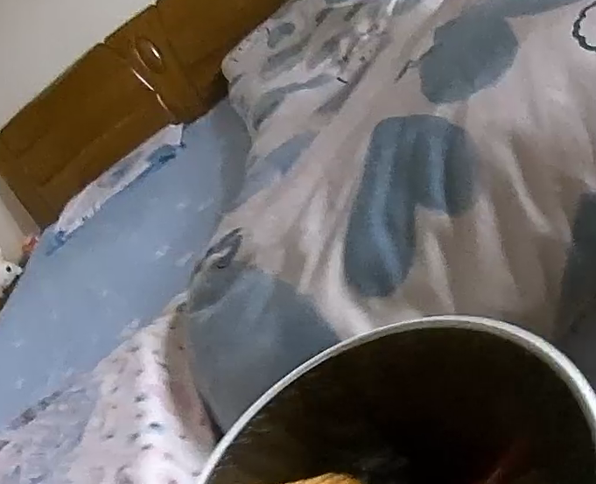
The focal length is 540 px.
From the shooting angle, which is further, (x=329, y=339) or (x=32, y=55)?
(x=32, y=55)

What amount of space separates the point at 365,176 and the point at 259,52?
1.644 m

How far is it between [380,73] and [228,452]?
0.484 m

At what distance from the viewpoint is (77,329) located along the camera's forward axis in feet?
3.172

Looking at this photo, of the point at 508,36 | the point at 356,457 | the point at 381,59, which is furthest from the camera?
the point at 381,59

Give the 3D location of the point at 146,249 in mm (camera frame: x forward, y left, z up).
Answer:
(1108, 317, -6)

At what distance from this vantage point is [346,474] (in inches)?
11.00

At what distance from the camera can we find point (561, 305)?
303 mm

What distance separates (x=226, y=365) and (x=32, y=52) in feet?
7.712

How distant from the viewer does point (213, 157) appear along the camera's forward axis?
1.439 meters

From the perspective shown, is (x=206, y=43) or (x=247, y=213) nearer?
(x=247, y=213)

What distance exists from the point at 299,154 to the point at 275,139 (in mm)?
213

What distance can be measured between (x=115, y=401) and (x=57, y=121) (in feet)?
7.082

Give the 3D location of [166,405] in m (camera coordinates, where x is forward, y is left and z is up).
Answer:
(0.401, 0.105, -0.125)

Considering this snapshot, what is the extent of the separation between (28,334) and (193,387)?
100.1 centimetres

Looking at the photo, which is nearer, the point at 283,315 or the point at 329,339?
the point at 329,339

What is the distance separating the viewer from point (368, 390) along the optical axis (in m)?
0.276

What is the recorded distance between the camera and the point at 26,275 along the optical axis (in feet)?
6.306

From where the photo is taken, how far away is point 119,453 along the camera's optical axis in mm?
354

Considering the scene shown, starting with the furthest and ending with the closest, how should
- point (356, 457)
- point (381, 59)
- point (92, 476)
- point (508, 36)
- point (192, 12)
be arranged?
point (192, 12)
point (381, 59)
point (508, 36)
point (92, 476)
point (356, 457)

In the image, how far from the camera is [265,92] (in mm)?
1221

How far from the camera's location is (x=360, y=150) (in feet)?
1.405

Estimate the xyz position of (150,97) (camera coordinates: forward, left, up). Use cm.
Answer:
(224.2, 63.6, 65.0)
